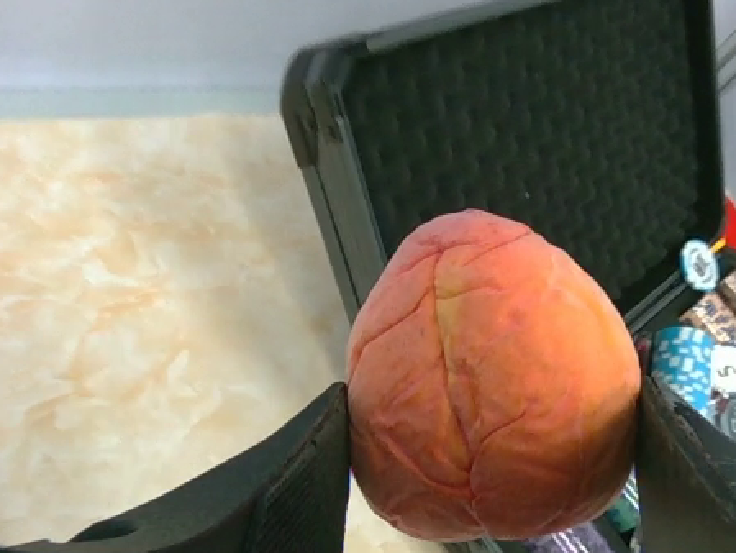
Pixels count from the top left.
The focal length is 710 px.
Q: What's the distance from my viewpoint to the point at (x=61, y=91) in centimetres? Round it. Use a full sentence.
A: The camera sees the point at (x=61, y=91) at a depth of 46 cm.
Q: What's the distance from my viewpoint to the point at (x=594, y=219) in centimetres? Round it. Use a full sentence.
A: The camera sees the point at (x=594, y=219) at a depth of 43 cm.
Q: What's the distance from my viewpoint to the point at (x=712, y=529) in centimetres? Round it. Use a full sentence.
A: The camera sees the point at (x=712, y=529) at a depth of 8 cm.
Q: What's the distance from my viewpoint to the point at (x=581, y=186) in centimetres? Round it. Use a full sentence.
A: The camera sees the point at (x=581, y=186) at a depth of 41 cm.
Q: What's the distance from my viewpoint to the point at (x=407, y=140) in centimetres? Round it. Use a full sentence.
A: The camera sees the point at (x=407, y=140) at a depth of 32 cm.
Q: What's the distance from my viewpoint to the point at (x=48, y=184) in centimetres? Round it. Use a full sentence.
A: The camera sees the point at (x=48, y=184) at a depth of 43 cm.
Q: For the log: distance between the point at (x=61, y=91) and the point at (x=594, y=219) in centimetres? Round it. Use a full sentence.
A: The distance of the point at (x=61, y=91) from the point at (x=594, y=219) is about 33 cm.
